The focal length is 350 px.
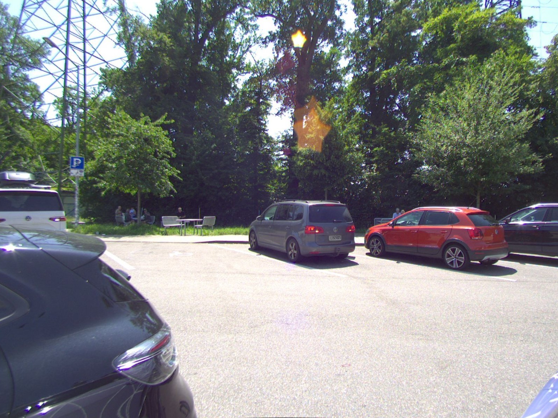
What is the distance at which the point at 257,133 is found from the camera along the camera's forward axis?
27282 mm

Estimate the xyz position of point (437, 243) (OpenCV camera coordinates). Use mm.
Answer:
(3984, 836, 8638)

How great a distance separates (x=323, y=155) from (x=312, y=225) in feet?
30.6

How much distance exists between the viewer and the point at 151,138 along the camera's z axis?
19.3m

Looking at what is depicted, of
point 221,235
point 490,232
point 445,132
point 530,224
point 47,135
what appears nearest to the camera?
point 490,232

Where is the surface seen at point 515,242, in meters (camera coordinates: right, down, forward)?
(6.66, 0.90, 9.62)

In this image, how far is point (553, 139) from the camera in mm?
19415

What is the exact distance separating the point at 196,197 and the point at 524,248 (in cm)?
2700

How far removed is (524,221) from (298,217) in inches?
249

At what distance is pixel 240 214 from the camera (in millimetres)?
30229

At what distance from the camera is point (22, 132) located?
47.0 m

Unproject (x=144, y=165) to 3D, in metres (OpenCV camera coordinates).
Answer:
(-6.92, -2.16, 18.01)

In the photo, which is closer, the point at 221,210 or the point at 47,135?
the point at 221,210

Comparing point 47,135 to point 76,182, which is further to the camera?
point 47,135

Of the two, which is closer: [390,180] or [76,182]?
[390,180]

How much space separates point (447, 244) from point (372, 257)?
2099 millimetres

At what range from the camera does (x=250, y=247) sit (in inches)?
472

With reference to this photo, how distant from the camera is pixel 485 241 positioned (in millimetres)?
7897

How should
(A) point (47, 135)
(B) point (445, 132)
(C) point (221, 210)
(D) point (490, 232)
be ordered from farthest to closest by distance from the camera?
(A) point (47, 135) > (C) point (221, 210) > (B) point (445, 132) > (D) point (490, 232)

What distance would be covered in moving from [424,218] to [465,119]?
40.5 feet

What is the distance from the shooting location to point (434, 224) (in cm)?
879

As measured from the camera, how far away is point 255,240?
11.4 metres

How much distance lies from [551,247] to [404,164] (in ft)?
51.7
